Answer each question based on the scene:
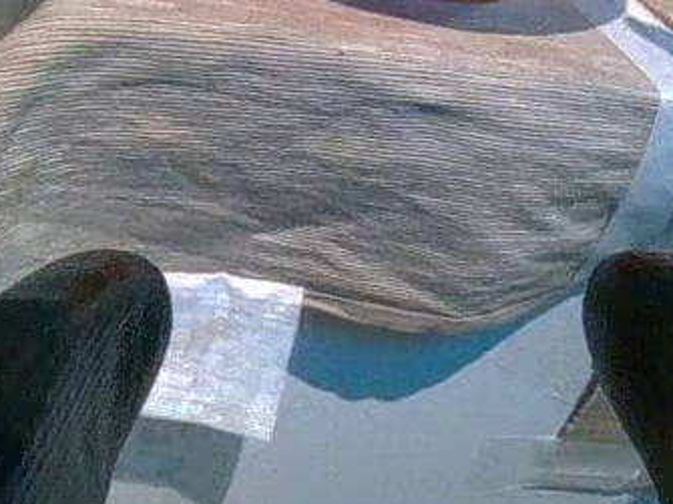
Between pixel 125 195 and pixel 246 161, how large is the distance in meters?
0.038

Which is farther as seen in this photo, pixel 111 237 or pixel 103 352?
pixel 111 237

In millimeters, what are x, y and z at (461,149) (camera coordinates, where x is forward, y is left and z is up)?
(244, -37, 30)

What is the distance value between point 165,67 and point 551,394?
0.721 ft

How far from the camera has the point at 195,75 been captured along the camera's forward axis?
22.5cm

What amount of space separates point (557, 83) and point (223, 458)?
22.1 cm

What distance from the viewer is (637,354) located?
94 mm

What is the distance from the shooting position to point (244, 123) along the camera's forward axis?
236 mm

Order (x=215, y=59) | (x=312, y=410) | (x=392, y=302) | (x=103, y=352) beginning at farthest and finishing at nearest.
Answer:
(x=312, y=410)
(x=392, y=302)
(x=215, y=59)
(x=103, y=352)

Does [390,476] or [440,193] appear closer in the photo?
[440,193]

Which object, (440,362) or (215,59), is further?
(440,362)

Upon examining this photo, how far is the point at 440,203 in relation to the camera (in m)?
0.255

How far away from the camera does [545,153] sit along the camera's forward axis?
248mm

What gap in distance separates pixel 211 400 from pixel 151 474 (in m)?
0.105

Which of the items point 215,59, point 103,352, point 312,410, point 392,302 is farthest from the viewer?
point 312,410

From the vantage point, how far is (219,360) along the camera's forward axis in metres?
0.284

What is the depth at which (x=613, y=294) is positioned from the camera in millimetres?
100

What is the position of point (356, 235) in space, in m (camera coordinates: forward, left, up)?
(0.263, -0.007, 0.005)

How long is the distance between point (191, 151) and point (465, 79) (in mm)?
82

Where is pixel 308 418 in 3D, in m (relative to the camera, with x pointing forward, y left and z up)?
(0.353, 0.012, -0.070)

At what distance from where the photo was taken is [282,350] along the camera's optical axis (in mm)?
285

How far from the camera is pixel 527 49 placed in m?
0.257

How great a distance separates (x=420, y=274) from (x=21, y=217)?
12.5 centimetres
